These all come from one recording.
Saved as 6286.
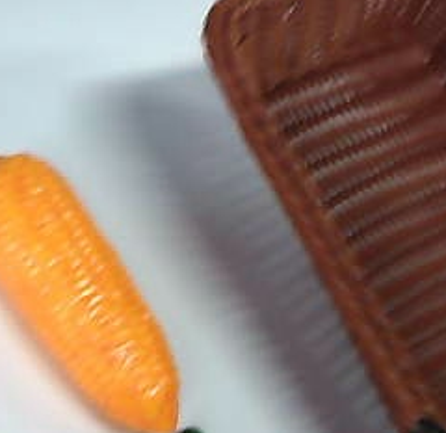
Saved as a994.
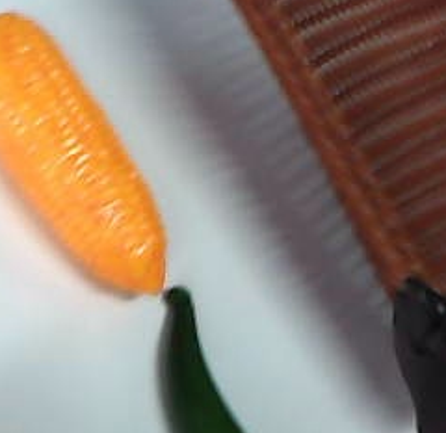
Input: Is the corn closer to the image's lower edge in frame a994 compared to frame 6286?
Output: no
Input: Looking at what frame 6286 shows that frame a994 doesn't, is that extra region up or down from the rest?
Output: up
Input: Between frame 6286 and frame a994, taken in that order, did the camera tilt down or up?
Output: down
